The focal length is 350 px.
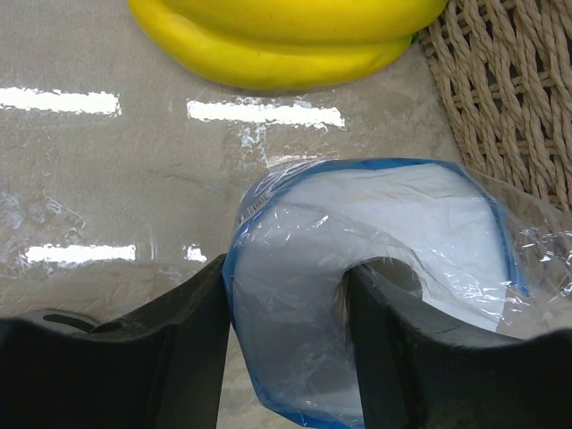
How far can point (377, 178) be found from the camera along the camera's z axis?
135mm

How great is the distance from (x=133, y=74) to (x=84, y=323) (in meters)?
0.149

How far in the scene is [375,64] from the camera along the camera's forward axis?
0.194 metres

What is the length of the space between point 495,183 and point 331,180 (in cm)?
13.0

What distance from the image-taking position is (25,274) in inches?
8.12

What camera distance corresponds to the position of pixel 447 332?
6.8 cm

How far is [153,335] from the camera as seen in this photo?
0.065 m

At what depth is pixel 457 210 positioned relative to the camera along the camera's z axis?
5.37 inches

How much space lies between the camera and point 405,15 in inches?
6.47

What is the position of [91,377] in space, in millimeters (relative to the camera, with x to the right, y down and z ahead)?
(-28, 22, 48)

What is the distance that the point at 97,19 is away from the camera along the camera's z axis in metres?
0.189

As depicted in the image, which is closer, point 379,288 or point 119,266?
point 379,288

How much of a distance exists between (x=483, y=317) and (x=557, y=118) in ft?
0.316

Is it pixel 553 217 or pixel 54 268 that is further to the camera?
pixel 54 268

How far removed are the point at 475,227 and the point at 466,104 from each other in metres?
0.103

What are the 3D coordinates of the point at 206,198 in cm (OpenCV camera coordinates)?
(-5.3, -1.3, 21.6)

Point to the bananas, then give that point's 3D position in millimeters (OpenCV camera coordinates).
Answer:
[287,40], at (-3, -85, 165)

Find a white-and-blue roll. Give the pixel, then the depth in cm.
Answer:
[304, 259], 12.5 cm
